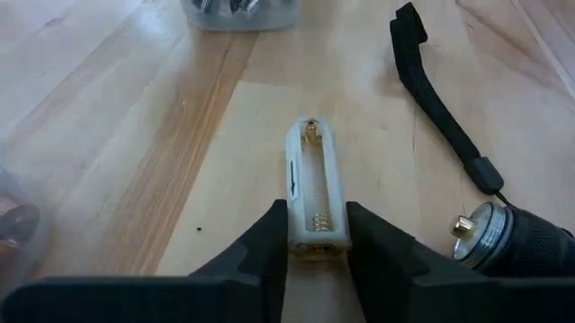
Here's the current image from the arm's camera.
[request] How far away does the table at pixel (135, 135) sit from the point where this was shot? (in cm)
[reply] 13.2
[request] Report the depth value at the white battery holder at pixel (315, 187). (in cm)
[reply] 10.5
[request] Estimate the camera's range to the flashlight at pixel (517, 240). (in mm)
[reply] 90
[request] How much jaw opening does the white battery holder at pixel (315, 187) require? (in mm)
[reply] 20
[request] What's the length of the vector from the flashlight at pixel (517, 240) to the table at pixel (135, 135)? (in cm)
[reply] 15.3
